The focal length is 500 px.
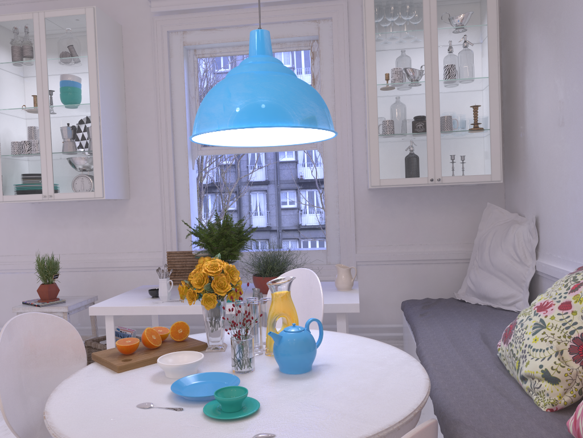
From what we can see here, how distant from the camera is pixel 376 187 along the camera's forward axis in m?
3.26

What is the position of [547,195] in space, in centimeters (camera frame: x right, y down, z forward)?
(139, -13, 274)

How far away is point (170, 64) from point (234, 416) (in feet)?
10.4

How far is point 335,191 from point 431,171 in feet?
2.51

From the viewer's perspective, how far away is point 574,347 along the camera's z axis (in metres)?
1.59

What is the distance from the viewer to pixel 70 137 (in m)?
3.48

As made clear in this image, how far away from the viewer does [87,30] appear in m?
3.43

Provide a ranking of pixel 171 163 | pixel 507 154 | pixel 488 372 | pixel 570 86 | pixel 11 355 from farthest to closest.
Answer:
1. pixel 171 163
2. pixel 507 154
3. pixel 570 86
4. pixel 488 372
5. pixel 11 355

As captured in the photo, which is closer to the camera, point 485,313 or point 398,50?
point 485,313

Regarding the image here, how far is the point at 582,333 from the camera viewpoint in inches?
62.4

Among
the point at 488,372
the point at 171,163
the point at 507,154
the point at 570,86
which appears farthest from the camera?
the point at 171,163

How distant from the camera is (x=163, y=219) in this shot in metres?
3.82

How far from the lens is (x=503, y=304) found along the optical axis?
3002mm

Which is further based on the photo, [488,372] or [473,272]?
[473,272]

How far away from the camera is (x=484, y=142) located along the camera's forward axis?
3.14m

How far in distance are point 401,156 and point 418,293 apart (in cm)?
104

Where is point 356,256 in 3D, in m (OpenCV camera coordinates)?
(0.47, 0.27, 3.64)

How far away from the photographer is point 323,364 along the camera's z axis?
165cm

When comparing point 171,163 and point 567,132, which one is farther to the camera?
point 171,163

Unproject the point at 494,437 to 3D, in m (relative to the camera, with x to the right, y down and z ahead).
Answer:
(0.57, 0.61, 1.42)

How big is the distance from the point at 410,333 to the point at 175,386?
1837mm

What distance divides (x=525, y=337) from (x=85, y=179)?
2.90 metres

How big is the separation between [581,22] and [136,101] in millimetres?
2920
